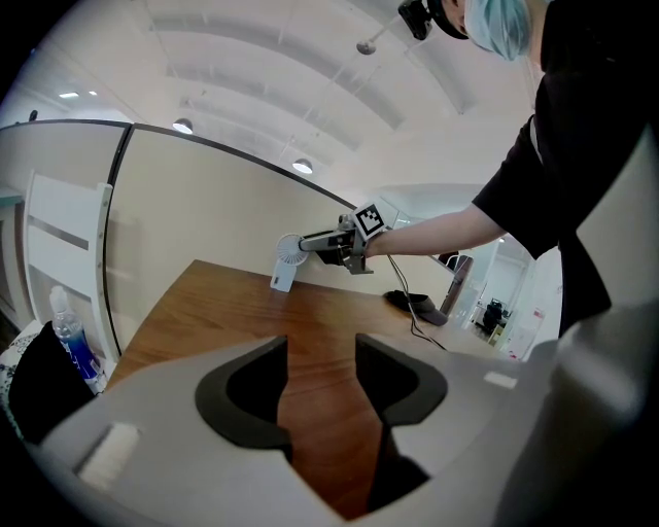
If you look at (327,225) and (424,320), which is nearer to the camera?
(327,225)

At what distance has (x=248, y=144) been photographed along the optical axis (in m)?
4.071

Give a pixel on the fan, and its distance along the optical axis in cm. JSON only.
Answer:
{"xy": [287, 251], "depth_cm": 31.9}

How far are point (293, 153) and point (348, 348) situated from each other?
222.50 inches

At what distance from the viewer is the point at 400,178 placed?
2465 mm

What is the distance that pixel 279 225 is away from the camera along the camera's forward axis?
14.74 inches

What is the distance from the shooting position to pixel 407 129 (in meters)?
2.370

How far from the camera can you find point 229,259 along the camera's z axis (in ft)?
1.116

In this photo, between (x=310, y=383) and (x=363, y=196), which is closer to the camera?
(x=310, y=383)

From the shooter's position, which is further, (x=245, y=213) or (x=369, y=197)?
(x=369, y=197)

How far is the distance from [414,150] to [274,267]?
3192 millimetres

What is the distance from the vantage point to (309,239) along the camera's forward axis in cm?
32.0

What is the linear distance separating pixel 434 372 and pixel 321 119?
15.035 feet

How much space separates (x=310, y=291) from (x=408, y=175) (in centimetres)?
287.1

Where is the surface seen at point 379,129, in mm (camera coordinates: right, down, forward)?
(1206, -3071, 2844)

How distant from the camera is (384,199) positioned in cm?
388.9

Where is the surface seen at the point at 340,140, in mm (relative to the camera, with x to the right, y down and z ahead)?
(353, -3297, 3580)

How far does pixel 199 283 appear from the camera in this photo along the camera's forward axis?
0.747ft
